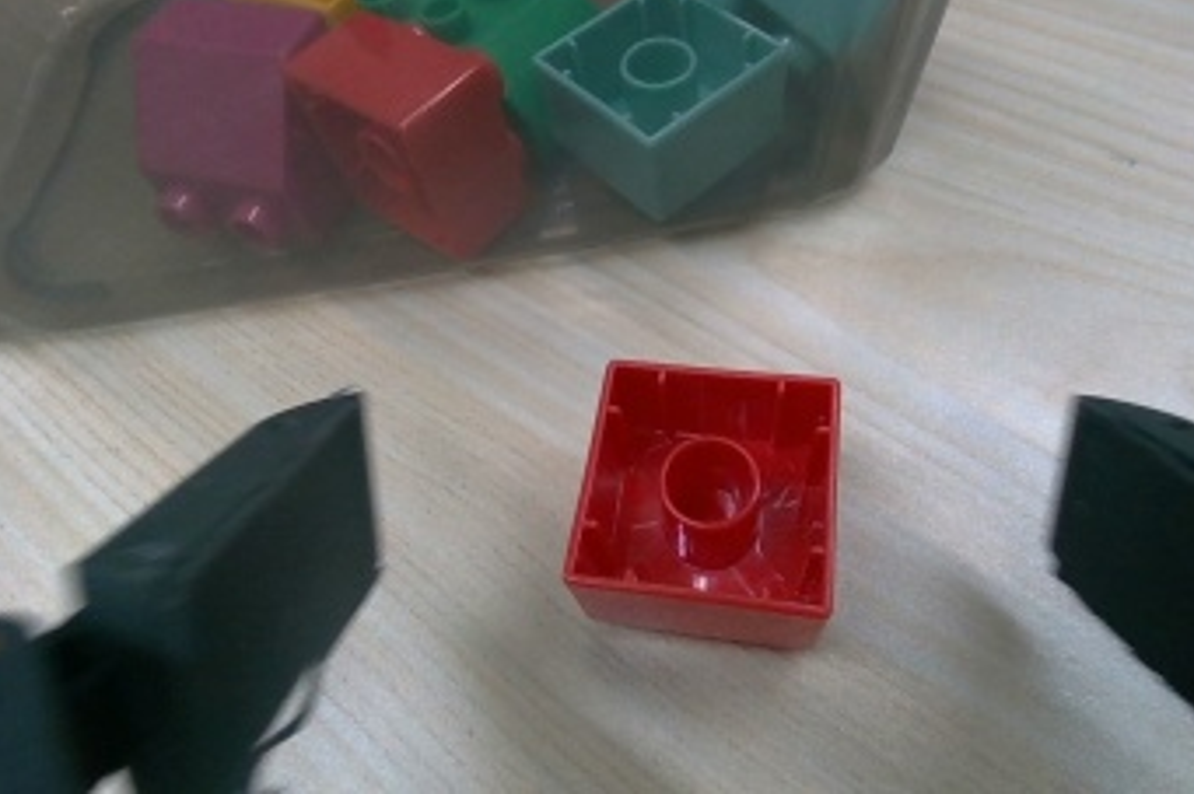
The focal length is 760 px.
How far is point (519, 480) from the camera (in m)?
0.124
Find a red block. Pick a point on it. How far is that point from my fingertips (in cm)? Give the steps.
Where the fingertips would meet: at (706, 417), depth: about 11.2 cm
Red block: at (702, 554), depth: about 9.8 cm
Ahead = object depth - fingertip depth = 9.8 - 11.2 = -1.4 cm
Right of the fingertips: about -0.2 cm
Down from the fingertips: about 1.7 cm
Total distance = sqrt(ahead^2 + right^2 + down^2) = sqrt((-1.4)^2 + (-0.2)^2 + 1.7^2) = 2.2 cm
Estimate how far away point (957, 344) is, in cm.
13.0
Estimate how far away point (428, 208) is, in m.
0.130
